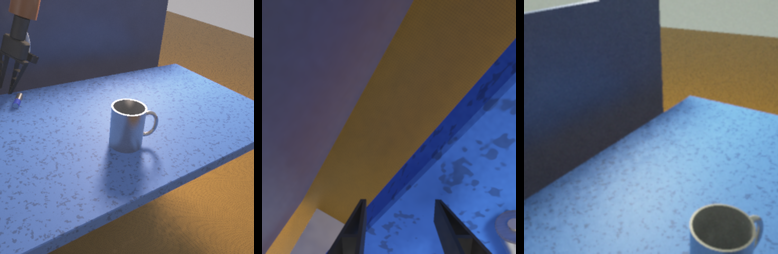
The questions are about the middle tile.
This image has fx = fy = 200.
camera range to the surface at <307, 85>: 228mm
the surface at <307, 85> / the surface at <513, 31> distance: 720mm
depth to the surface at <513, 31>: 681mm
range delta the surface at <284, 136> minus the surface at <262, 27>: 144mm
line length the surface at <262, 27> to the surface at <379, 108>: 777mm
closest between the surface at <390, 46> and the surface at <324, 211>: the surface at <390, 46>
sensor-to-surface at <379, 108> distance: 889mm
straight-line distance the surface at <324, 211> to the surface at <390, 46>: 1098mm
